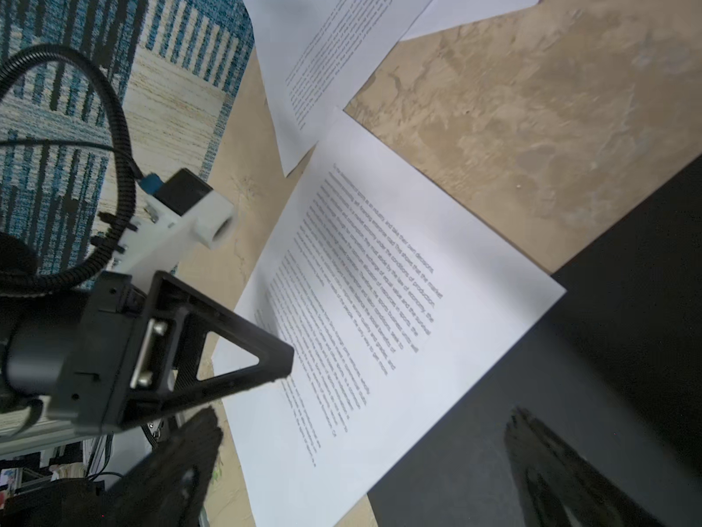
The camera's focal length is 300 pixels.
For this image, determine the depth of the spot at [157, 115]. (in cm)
about 42.0cm

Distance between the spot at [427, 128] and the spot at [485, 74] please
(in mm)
about 40mm

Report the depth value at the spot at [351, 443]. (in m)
about 0.200m

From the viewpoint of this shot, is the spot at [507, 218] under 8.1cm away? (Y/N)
N

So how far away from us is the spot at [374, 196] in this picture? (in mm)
about 208mm

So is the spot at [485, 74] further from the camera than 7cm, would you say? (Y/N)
Y

